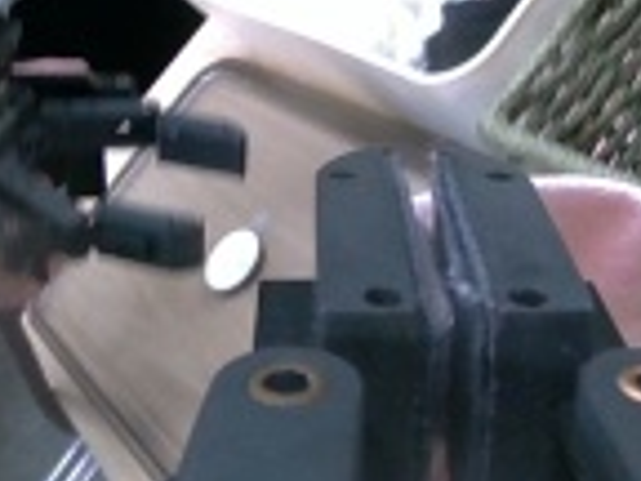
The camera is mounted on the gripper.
the spot at (540,411) depth value: 80 millimeters
line length the spot at (638,28) to the spot at (153,104): 202 millimeters
viewer distance to the spot at (68,158): 408 millimeters
camera range to the spot at (153,104): 404 millimeters
foreground pick, the spot at (198,86) vs the spot at (304,46): the spot at (304,46)
the spot at (514,287) depth estimate: 82 millimeters
